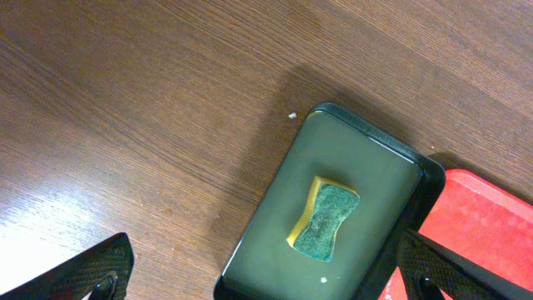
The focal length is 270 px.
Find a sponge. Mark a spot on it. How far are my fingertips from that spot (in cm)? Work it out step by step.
Where the fingertips would meet: pixel (264, 246), depth ≈ 9.5 cm
Sponge: pixel (324, 218), depth ≈ 32.5 cm
Ahead = object depth - fingertip depth = 32.5 - 9.5 = 23.0 cm
Right of the fingertips ≈ 6.9 cm
Down from the fingertips ≈ 4.8 cm
Distance = √(ahead² + right² + down²) = √(23.0² + 6.9² + 4.8²) = 24.5 cm
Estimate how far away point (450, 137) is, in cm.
35.6
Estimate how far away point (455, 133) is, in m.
0.357
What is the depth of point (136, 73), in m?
0.320
